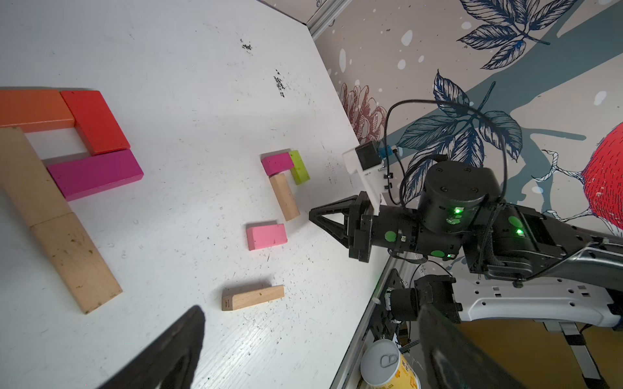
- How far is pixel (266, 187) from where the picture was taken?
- 36.6cm.
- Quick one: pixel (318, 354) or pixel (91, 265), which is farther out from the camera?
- Pixel (318, 354).
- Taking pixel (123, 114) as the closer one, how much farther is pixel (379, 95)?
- 44.6cm.
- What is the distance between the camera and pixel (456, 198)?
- 21.7cm.
